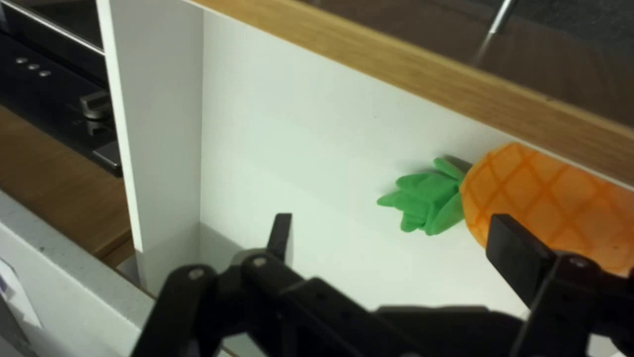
**Question:** For this image, determine the depth of the spot at column 289, row 183. In cm, please. Roughly is fine. Write numbers in words.
**Answer:** thirty-eight centimetres

**Question:** dist the spot at column 289, row 183 to the spot at column 14, row 285? In cm, please. Roughly is fine. Write numbers in words.
**Answer:** forty-one centimetres

**Question:** The spot at column 14, row 285 vs the spot at column 6, row 212: is the first one nearer the camera?
**Answer:** no

**Question:** Quick one: the spot at column 230, row 158 or the spot at column 282, row 268, which is farther out from the camera?
**Answer:** the spot at column 230, row 158

**Question:** which is deeper the spot at column 387, row 188 or the spot at column 258, row 224
**Answer:** the spot at column 258, row 224

**Question:** Please give distance of the spot at column 258, row 224 from the spot at column 6, row 212. In cm, please. Roughly is fine. Write numbers in words.
**Answer:** twenty-eight centimetres

**Question:** How much is the distance from the spot at column 387, row 188 to the spot at column 282, row 268? In cm, please. Roughly is fine. Write numbers in words.
**Answer:** twenty-two centimetres

